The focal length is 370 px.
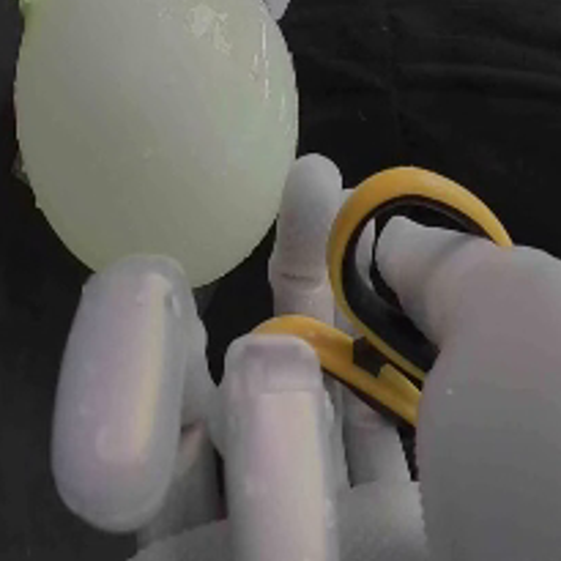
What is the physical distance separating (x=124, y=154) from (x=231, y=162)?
0.049 meters

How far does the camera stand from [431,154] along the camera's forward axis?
31.15 inches

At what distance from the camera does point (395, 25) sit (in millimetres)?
976

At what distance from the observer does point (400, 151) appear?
2.643 feet

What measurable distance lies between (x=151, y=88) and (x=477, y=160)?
824 millimetres

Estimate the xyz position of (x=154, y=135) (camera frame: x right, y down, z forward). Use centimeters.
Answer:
(-5.6, -4.8, 15.6)

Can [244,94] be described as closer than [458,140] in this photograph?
Yes

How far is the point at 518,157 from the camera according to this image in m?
0.759

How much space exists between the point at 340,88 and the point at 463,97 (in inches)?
12.84

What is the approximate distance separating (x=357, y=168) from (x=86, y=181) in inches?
27.96

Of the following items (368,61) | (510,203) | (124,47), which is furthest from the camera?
(368,61)

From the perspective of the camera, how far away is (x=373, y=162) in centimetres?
80.4

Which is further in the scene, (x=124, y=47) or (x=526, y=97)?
(x=526, y=97)

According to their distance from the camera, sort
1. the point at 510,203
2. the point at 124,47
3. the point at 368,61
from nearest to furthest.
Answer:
the point at 124,47, the point at 510,203, the point at 368,61

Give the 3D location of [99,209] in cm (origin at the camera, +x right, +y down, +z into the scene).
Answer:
(-8.6, -2.6, 16.9)

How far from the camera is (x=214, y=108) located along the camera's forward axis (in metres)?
0.164

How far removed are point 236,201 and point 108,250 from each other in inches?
2.67

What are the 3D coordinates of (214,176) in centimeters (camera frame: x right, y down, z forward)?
(-3.2, -3.8, 17.4)

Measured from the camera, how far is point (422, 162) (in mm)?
787

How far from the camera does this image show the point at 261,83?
0.179 m

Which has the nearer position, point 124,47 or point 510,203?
point 124,47

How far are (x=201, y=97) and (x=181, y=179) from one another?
0.030 m

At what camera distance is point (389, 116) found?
0.847m
